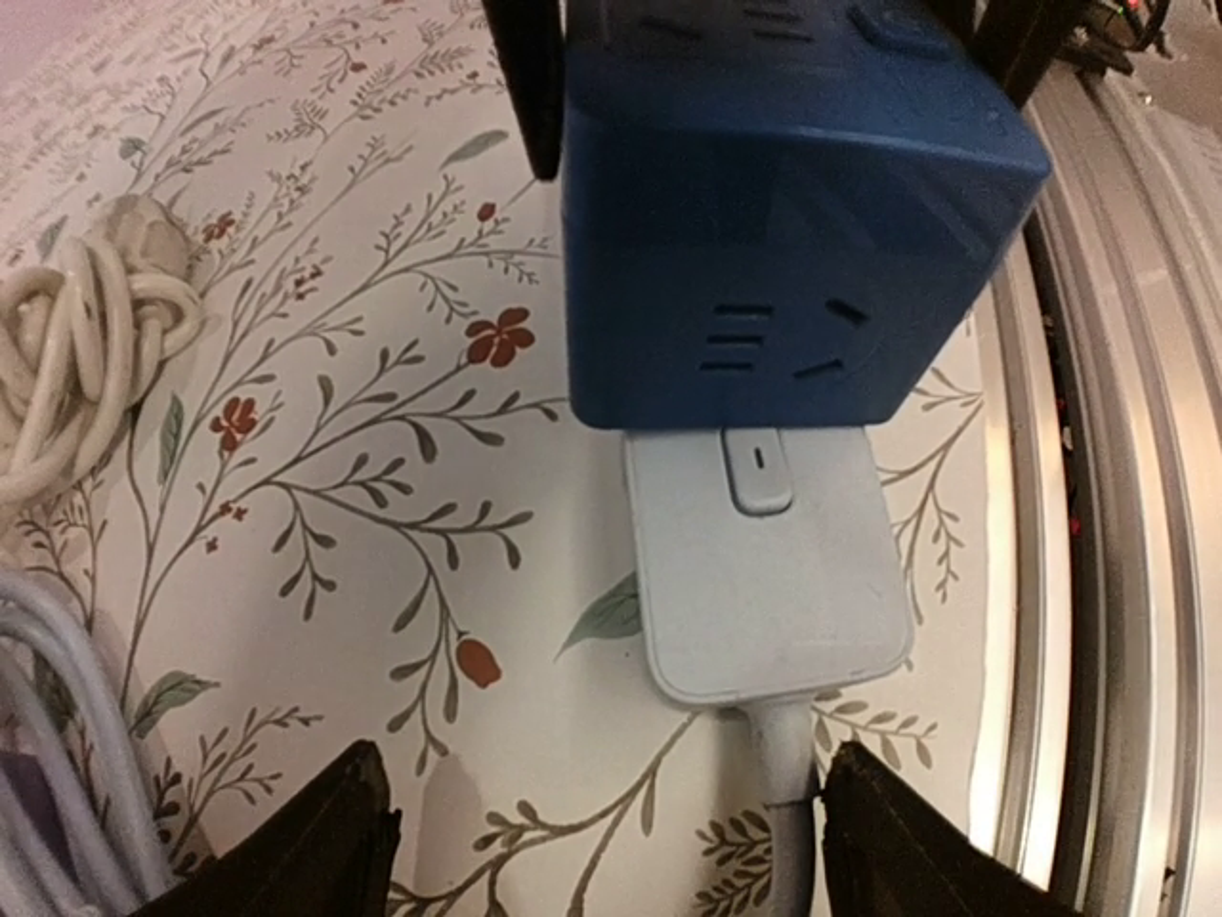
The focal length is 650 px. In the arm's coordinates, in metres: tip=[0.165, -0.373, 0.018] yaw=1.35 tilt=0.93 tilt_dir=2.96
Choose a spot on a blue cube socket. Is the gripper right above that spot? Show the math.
Blue cube socket: pixel (799, 180)
Where the gripper would land: (612, 783)
Offset right in the picture ~ 0.023 m
Offset up in the picture ~ 0.056 m
Picture right, in the arm's axes = (cos(yaw), sin(yaw)) = (cos(1.35), sin(1.35)) = (0.219, 0.976)
Picture up, in the arm's axes = (-sin(yaw), cos(yaw)) = (-0.976, 0.219)
Move = offset right * picture right + offset up * picture up = 0.023 * (0.219, 0.976) + 0.056 * (-0.976, 0.219) = (-0.050, 0.035) m
Target = tip + move = (0.165, -0.373) + (-0.050, 0.035) = (0.115, -0.338) m
Distance to move = sqrt((-0.050)**2 + 0.035**2) = 0.061 m
Lined up (within 0.02 m)? 0.061 >= 0.02, so no
